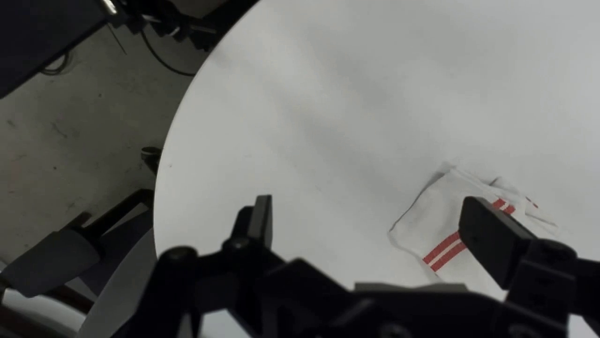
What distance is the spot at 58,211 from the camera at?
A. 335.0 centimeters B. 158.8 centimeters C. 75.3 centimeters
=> B.
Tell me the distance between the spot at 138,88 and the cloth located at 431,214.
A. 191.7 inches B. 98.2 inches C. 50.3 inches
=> C.
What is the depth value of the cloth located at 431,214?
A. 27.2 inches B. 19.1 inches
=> B.
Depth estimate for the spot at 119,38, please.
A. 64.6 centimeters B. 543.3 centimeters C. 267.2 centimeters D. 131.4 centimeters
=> D.
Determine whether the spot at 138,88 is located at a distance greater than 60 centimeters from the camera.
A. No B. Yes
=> B.
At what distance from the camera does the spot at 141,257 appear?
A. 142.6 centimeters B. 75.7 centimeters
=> B.
